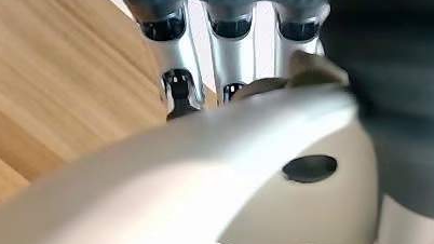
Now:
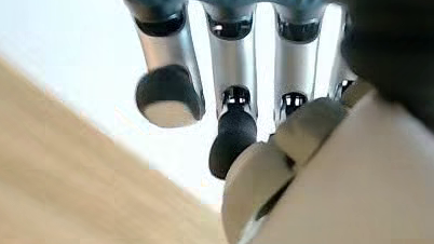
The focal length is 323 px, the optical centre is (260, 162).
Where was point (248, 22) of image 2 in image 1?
on the gripper
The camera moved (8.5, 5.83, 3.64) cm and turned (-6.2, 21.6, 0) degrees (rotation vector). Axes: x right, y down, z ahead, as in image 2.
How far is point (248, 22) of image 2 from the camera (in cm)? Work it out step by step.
In image 1: it moves with the camera, so can't triangulate
Depth by eye ≈ 9.6 cm
